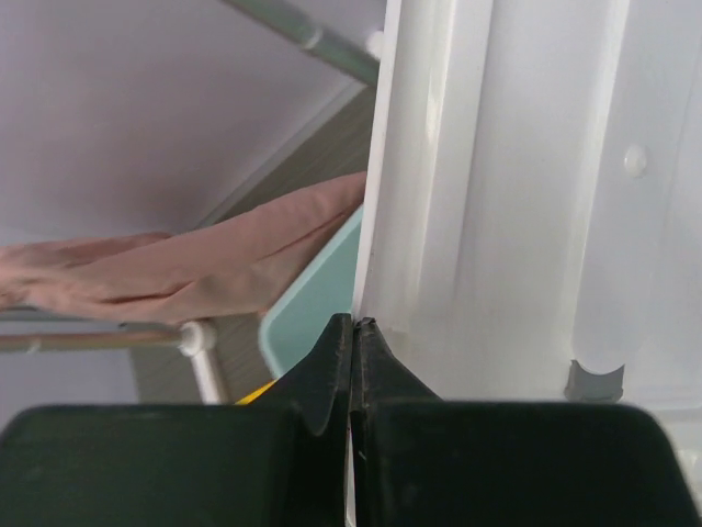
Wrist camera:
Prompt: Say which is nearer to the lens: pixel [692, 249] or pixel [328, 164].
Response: pixel [692, 249]

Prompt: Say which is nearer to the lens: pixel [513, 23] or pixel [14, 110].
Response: pixel [513, 23]

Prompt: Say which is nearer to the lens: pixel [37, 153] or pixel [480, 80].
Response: pixel [480, 80]

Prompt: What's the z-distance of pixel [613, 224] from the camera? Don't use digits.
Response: six inches

